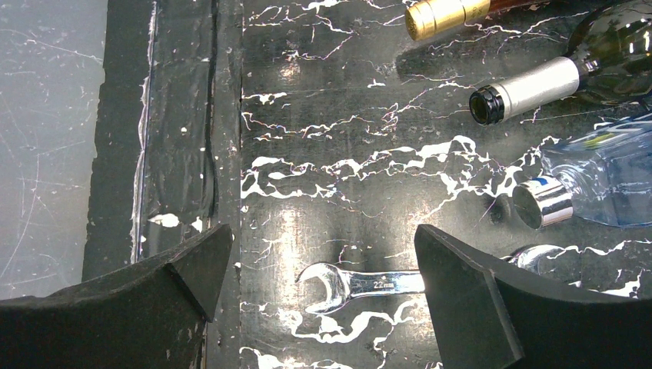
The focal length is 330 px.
### If this image were spun half a turn, would the gripper appear left of the silver cap located at (542, 195)?
1: no
2: yes
1

### As a shutter curtain closes across the frame starting from the right, which is hidden last, the silver cap located at (542, 195) or the wrench located at (349, 284)?
1: the wrench
2: the silver cap
1

### If the image is read out row by row starting from the top, is the gold-capped dark bottle located at (433, 15) reached before the silver cap located at (542, 195)?
1: yes
2: no
1

